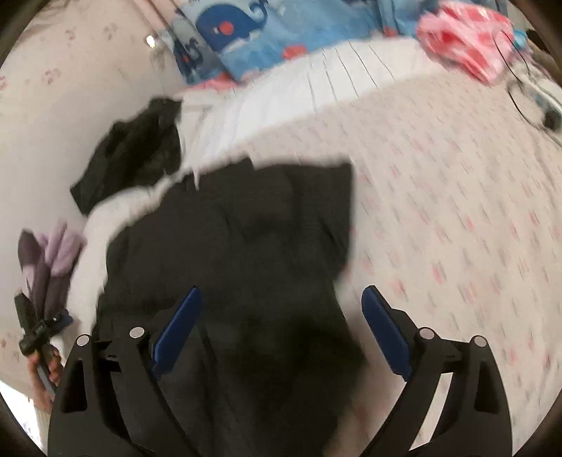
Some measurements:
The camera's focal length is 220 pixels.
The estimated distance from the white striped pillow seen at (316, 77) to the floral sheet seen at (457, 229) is 20.9 inches.
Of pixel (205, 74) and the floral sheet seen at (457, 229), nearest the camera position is the floral sheet seen at (457, 229).
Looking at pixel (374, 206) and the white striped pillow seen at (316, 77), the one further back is the white striped pillow seen at (316, 77).
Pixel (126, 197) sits 23.1 inches from the camera.
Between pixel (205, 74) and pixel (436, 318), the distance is 45.7 inches.
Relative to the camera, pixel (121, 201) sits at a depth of 22.5 inches.
